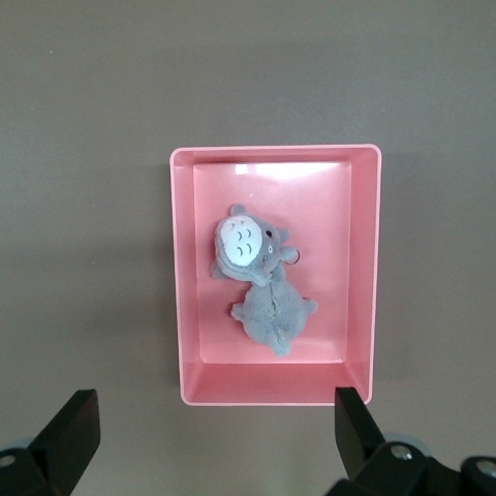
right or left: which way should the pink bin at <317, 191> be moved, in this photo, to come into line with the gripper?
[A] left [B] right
A
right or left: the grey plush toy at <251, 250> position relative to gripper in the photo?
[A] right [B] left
A
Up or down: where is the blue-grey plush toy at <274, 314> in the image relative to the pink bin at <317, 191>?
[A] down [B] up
A
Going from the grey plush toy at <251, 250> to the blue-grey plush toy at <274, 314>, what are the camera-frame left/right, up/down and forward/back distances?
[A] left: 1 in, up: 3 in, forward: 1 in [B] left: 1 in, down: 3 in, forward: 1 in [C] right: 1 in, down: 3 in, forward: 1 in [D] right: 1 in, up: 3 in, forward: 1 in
C
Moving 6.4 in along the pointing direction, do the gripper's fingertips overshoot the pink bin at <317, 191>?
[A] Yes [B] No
B
